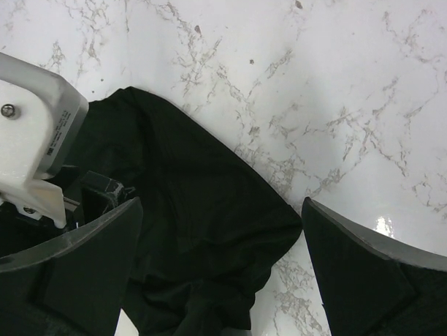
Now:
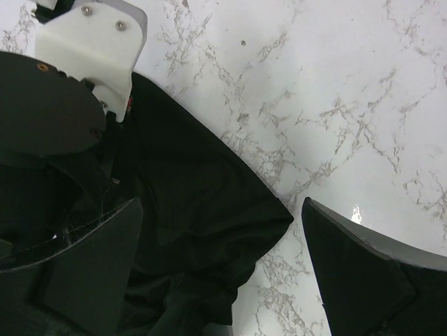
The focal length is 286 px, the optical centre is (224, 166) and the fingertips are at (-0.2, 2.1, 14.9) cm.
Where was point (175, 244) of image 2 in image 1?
[194, 252]
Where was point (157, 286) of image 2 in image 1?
[178, 292]
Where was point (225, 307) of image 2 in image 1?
[242, 311]
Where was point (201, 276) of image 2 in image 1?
[219, 281]
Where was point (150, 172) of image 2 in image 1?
[169, 185]
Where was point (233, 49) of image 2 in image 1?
[242, 68]
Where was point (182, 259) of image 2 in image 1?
[201, 266]
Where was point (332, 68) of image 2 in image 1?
[336, 80]
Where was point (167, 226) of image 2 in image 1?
[186, 235]
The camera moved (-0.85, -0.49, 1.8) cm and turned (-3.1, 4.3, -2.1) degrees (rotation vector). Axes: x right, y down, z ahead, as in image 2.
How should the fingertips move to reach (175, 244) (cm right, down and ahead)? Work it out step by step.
Match in image 1: (194, 252)
Lens distortion: small
With the camera's turn undone = (194, 252) rotated by (3.1, -4.3, 2.1) degrees = (170, 235)
Shift in y = 235 − 244 = -9 px, too small to triangulate
Depth ≈ 29.0 cm
Right of the camera = (x − centre x) × depth / focal length = (175 − 224) × 29.0 / 286 = -5.0 cm
Down from the camera = (y − centre y) × depth / focal length = (244 − 166) × 29.0 / 286 = 7.9 cm
Offset = (right, down, depth) − fingertips = (-5.0, 7.9, 29.0) − (-0.2, 2.1, 14.9) = (-4.8, 5.8, 14.1) cm
Is that point where the fingertips would close? no
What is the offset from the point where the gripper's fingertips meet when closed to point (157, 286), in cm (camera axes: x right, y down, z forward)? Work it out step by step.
Match in image 1: (178, 292)
Lens distortion: small
With the camera's turn undone = (178, 292) rotated by (3.1, -4.3, 2.1) degrees = (153, 274)
Shift in y = 274 − 286 = -12 px
Pixels from centre = 274 − 166 = 108 px
Depth = (focal length × move down − pixels from centre × move ahead) / shift = (286 × (-0.49) − 108 × 1.8) / (-12) = (-140.14 − 194.4) / (-12) = -334.54 / (-12) = 27.9 cm
Right of the camera = (x − centre x) × depth / focal length = (157 − 224) × 27.9 / 286 = -6.5 cm
Down from the camera = (y − centre y) × depth / focal length = (286 − 166) × 27.9 / 286 = 11.7 cm
Offset = (right, down, depth) − fingertips = (-6.5, 11.7, 27.9) − (-0.2, 2.1, 14.9) = (-6.3, 9.6, 13.0) cm
Is that point where the fingertips would close? no
